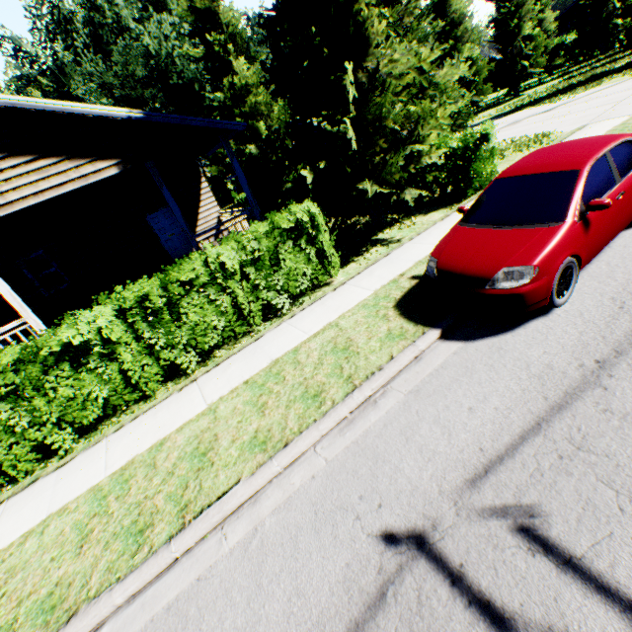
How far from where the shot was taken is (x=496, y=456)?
10.2ft

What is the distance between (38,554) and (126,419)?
90.2 inches

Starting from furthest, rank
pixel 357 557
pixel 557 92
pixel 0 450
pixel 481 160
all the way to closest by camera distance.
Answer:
pixel 557 92
pixel 481 160
pixel 0 450
pixel 357 557

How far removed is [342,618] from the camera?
251 cm

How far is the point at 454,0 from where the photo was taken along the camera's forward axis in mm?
21453

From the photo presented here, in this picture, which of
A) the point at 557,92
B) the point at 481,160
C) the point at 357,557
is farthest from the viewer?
the point at 557,92

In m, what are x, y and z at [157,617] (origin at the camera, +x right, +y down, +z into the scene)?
(-1.52, 2.88, 3.02)

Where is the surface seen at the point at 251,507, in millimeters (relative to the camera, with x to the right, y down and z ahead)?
(-748, 2210, 3654)

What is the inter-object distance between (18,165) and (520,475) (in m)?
12.0

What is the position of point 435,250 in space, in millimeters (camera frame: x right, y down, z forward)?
(2041, -1117, 5375)

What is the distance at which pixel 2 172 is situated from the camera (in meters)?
7.93

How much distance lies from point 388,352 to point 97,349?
519 centimetres

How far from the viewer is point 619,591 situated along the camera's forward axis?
6.91ft

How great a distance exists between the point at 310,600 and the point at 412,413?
7.01 feet

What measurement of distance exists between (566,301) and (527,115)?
69.5 feet

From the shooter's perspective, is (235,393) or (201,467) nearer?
(201,467)

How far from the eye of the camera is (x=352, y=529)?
9.99 ft

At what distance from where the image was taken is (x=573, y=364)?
367 centimetres

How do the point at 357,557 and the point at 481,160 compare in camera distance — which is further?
the point at 481,160

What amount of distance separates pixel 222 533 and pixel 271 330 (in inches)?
163

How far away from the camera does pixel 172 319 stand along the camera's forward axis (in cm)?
658

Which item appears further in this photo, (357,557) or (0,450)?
(0,450)

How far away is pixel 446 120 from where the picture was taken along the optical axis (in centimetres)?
781
